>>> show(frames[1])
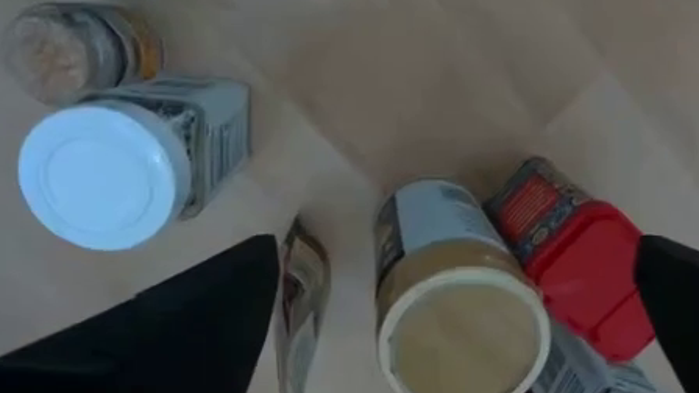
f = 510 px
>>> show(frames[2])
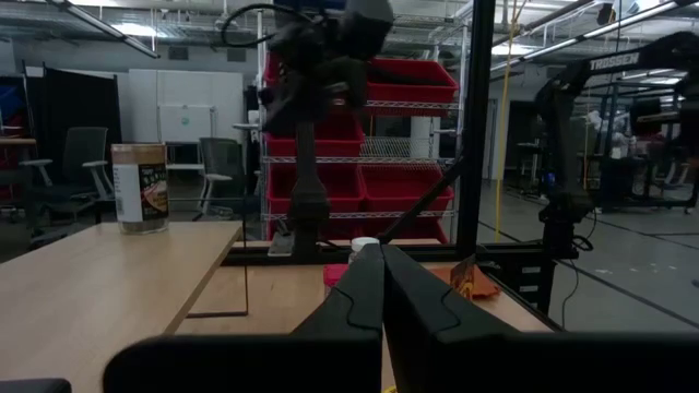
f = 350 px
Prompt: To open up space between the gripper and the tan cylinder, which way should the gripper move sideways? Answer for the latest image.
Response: right

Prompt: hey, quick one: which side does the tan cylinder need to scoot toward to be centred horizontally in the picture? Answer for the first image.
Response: left

